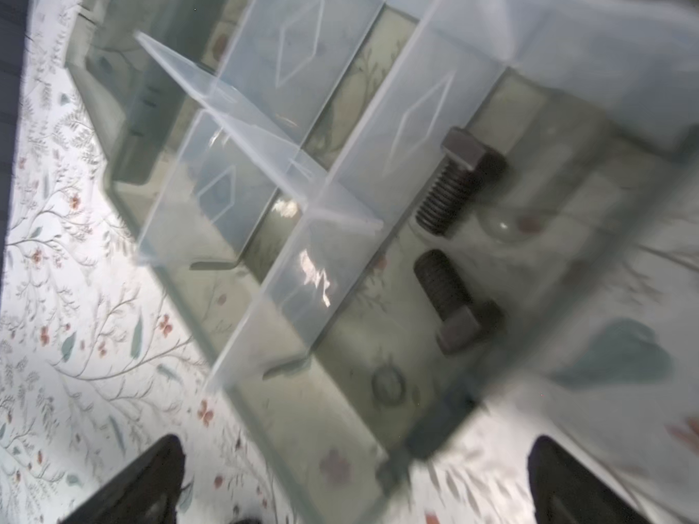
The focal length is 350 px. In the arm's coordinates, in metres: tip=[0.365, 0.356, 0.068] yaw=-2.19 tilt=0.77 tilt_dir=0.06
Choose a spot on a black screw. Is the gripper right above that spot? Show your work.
Black screw: at (472, 164)
Spot straight below the gripper: (421, 401)
Error right in the image ≈ 0.027 m
Error up in the image ≈ 0.083 m
Image right, in the arm's axes = (cos(yaw), sin(yaw)) = (cos(-2.19), sin(-2.19)) = (-0.580, -0.814)
Image up, in the arm's axes = (-sin(yaw), cos(yaw)) = (0.814, -0.580)
Move = error right * image right + error up * image up = 0.027 * (-0.580, -0.814) + 0.083 * (0.814, -0.580) = (0.052, -0.070) m
Target = tip + move = (0.365, 0.356) + (0.052, -0.070) = (0.417, 0.286) m
Distance to move = sqrt(0.052^2 + (-0.070)^2) = 0.087 m
Lined up (within 0.02 m)? 0.087 >= 0.02, so no
